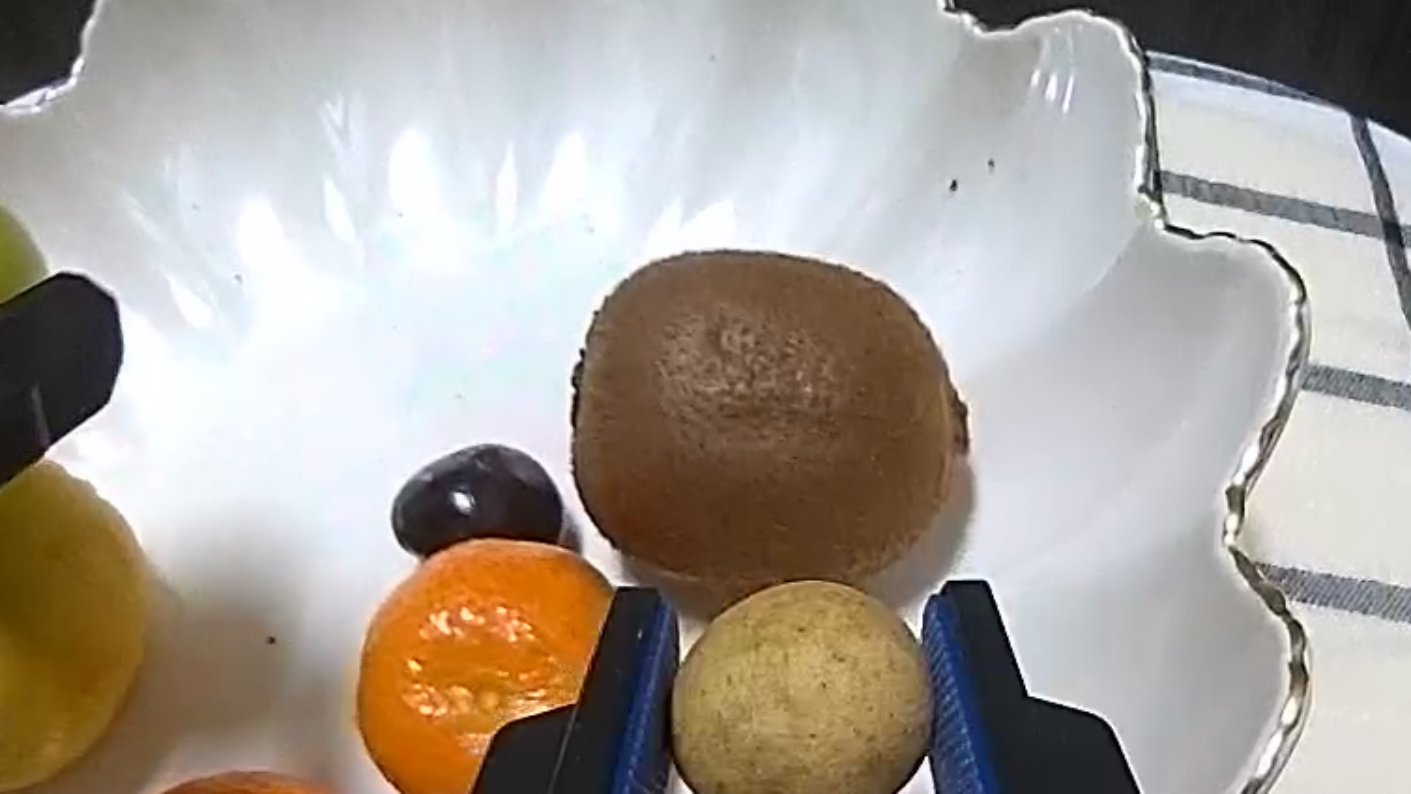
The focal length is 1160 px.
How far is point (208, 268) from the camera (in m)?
0.25
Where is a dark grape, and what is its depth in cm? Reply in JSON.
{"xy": [481, 493], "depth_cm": 19.0}
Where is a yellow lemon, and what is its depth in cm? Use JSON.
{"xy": [45, 568], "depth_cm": 15.8}
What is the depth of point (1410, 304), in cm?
24.6
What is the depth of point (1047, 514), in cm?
18.6
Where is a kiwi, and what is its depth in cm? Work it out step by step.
Location: (762, 409)
Opposite edges: (573, 419), (964, 419)
Size in pixels = 964 - 573 = 391 px
True size ≈ 6.2 cm
Depth = focal length × true size / size in pixels = 1160 × 6.2 / 391 = 18.4 cm
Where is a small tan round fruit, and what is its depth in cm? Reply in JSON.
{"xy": [803, 712], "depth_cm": 10.3}
